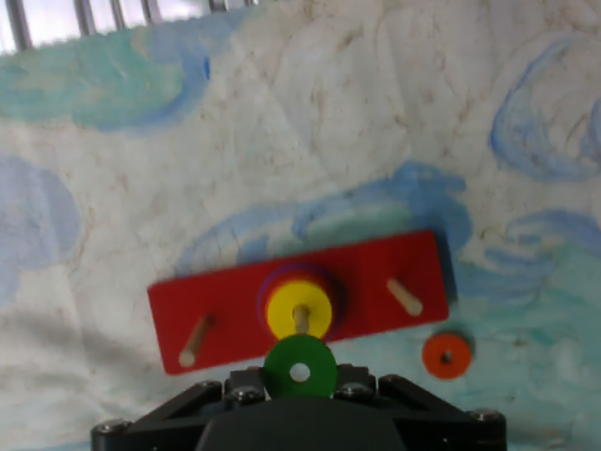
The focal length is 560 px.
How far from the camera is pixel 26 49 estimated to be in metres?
0.343

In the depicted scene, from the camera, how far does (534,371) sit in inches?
14.36

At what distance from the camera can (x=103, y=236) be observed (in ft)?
1.161

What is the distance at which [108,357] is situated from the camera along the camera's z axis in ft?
1.177

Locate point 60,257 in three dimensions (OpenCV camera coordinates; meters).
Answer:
(-0.148, 0.020, 0.354)

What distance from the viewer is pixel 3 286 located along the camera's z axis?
1.164 ft

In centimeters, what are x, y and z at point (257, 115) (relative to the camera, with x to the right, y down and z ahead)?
(-2.7, -6.8, 34.9)

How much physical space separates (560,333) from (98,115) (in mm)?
321

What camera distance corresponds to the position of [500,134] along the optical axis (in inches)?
13.85

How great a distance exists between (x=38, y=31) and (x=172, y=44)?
0.262 ft

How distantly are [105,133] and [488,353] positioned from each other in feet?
0.911

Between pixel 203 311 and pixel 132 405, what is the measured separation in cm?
7.7

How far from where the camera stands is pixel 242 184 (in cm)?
35.3

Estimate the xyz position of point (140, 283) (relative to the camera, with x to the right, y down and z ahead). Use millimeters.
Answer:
(-100, 36, 356)

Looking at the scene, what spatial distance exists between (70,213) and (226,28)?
0.148 m

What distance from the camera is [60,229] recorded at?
13.90 inches

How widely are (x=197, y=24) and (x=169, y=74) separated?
0.113 feet

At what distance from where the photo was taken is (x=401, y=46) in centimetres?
34.6
